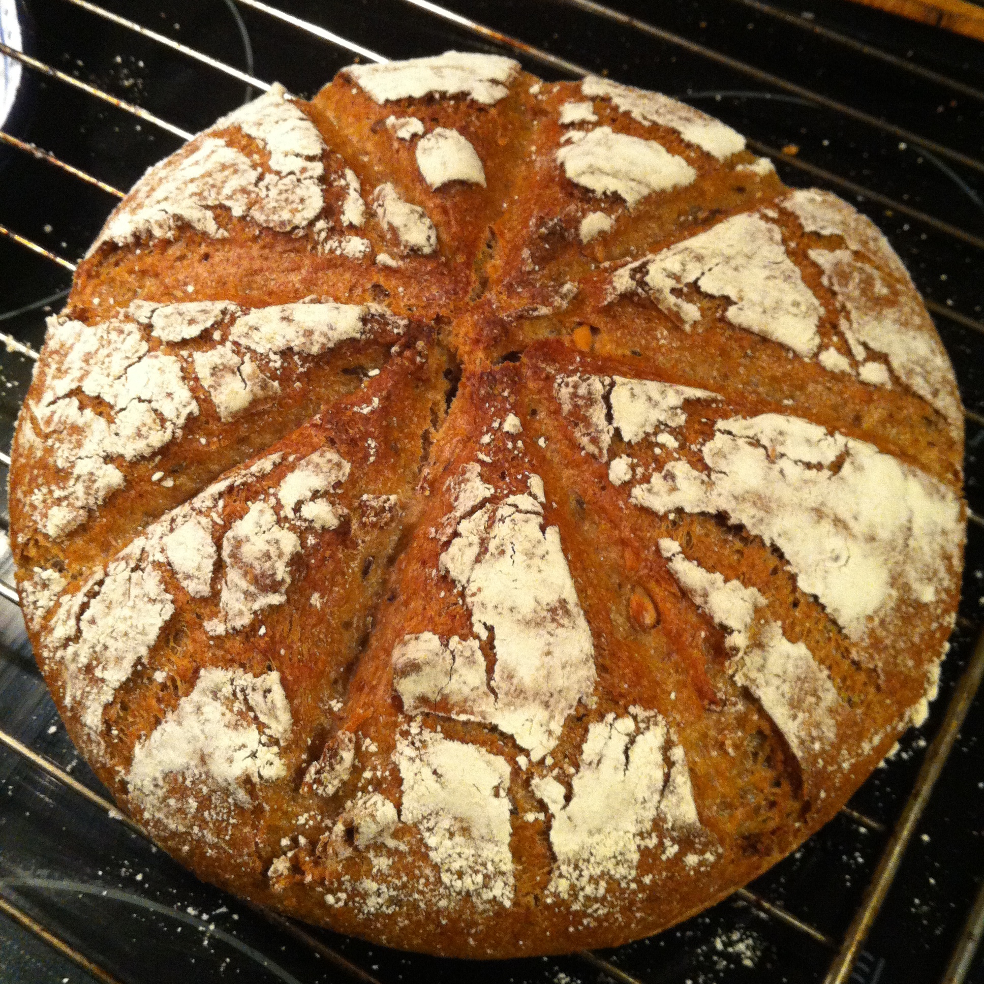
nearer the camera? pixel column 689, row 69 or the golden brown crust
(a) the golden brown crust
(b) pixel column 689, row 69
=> a
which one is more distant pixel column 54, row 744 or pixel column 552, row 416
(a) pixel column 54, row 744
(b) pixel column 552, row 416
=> a
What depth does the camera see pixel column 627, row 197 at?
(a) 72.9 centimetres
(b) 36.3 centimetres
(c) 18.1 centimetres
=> b
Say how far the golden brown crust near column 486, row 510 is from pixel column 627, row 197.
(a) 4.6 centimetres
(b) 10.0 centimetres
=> b
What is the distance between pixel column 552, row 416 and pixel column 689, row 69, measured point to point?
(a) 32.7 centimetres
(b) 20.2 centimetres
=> b
